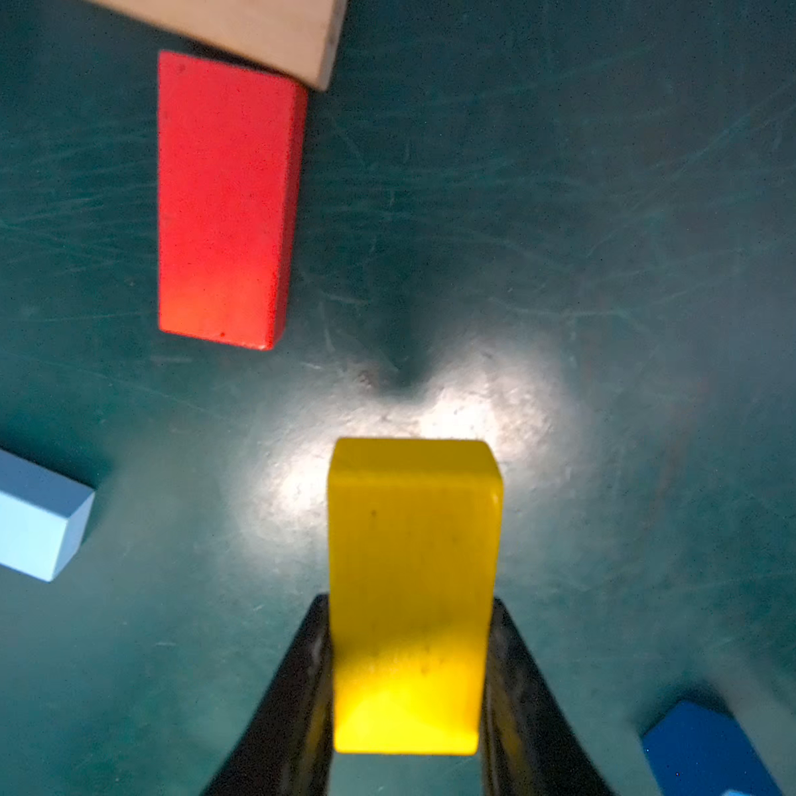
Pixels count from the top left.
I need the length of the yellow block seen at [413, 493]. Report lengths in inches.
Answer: 2.2 in or so.
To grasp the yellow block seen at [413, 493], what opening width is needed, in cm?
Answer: About 2.8 cm, judging by the image.
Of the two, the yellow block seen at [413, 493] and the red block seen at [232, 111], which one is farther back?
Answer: The red block lies farther out.
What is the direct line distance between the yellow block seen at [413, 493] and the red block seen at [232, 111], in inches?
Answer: About 3.5 in apart.
